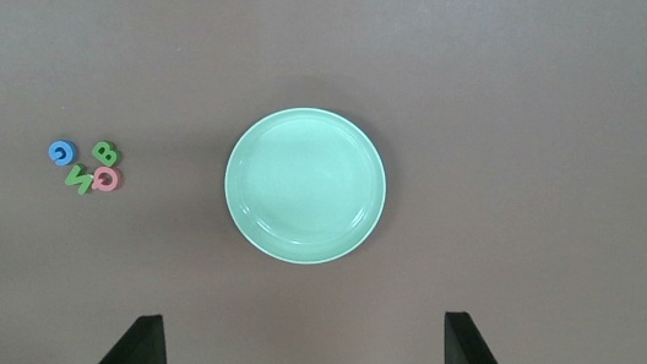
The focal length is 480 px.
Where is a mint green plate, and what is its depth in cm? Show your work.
Location: (304, 178)
Opposite edges: (226, 185), (385, 185)
Span in pixels = 385 - 226 = 159 px
Physical span ≈ 19.6 cm
Depth = focal length × physical span / span in pixels = 480 × 19.6 / 159 = 59.2 cm
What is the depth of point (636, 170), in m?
0.587
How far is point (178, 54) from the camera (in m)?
0.586
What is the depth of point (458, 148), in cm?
59.2
